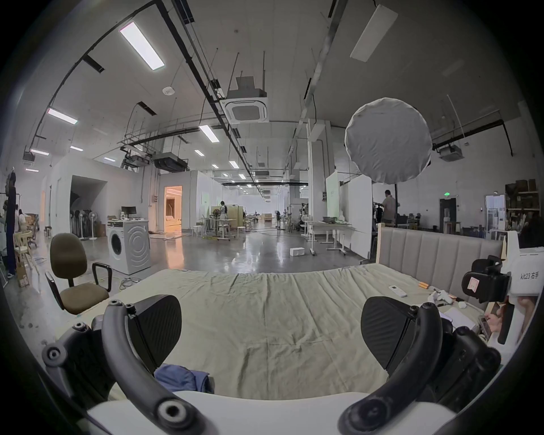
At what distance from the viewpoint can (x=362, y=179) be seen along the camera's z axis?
3.017 meters

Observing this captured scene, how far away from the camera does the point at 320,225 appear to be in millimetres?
3634

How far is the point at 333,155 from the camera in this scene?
246.82 inches

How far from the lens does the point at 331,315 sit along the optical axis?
25.05 inches

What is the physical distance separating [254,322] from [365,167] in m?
1.577

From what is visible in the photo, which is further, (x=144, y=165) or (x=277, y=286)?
(x=144, y=165)

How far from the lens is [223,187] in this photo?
309.81 inches

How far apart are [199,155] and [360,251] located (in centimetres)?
840.3

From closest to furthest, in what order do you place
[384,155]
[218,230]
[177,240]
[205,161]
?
[384,155] → [177,240] → [218,230] → [205,161]

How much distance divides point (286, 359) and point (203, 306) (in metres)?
0.509

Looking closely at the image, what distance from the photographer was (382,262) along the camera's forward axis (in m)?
1.222

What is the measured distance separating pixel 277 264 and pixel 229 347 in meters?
2.717

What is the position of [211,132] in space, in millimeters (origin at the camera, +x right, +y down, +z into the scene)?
(-1840, -2599, 4250)

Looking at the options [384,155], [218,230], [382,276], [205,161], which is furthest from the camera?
[205,161]

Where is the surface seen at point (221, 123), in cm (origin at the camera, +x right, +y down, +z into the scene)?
(-149.3, -280.0, 405.8)

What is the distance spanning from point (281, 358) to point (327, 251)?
3859 mm

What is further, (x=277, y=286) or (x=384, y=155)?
(x=384, y=155)

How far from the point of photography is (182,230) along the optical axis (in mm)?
6875

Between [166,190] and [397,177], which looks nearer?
[397,177]

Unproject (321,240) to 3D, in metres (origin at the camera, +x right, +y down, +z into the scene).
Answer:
(1.700, 0.759, 5.403)

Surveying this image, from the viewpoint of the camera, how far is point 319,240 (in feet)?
17.773

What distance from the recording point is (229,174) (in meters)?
8.165

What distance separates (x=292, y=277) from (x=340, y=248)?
316.6 centimetres
